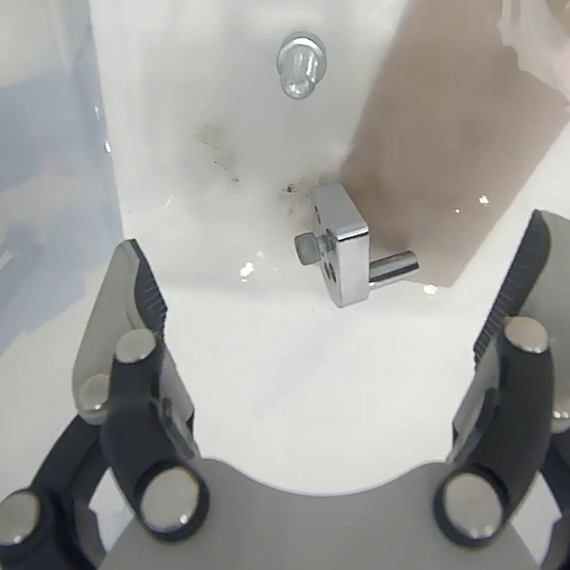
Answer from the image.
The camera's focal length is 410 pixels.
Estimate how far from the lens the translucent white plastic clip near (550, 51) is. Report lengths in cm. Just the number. 10.9
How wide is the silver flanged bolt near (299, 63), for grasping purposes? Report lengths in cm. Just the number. 1.3
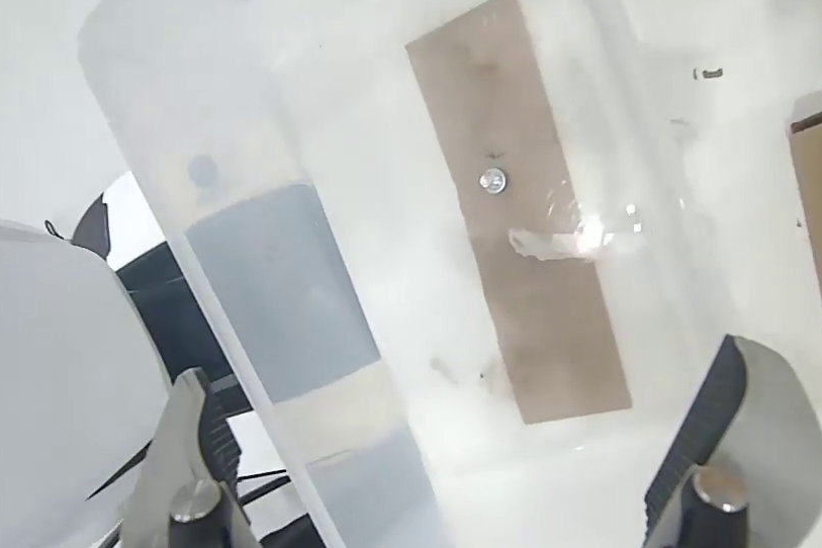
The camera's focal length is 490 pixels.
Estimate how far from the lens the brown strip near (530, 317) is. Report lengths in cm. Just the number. 26.5
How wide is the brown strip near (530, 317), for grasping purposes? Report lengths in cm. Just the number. 5.6
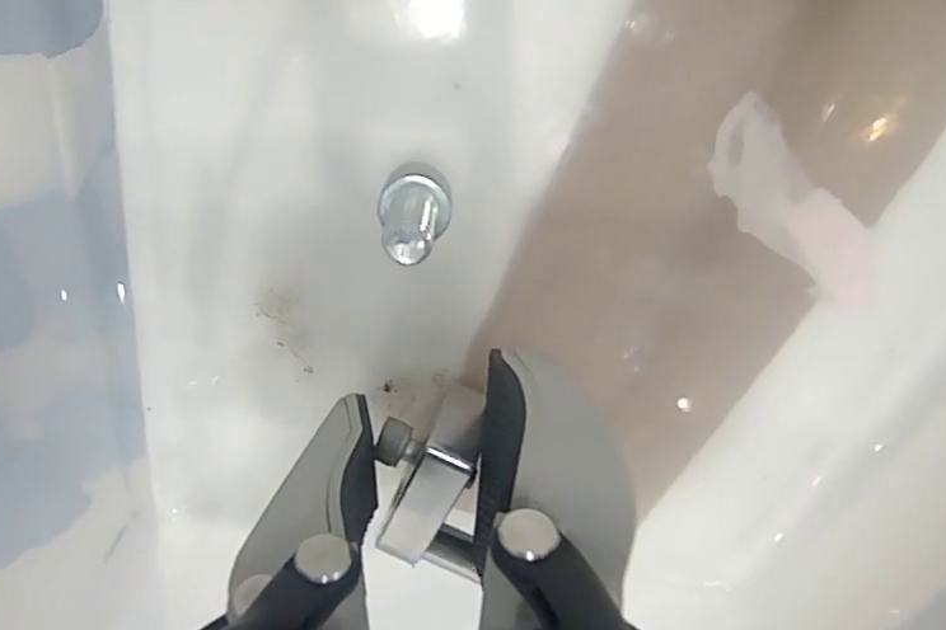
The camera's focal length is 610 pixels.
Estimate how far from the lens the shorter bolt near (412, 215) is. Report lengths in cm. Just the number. 11.0
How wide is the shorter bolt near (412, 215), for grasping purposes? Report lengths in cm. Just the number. 1.3
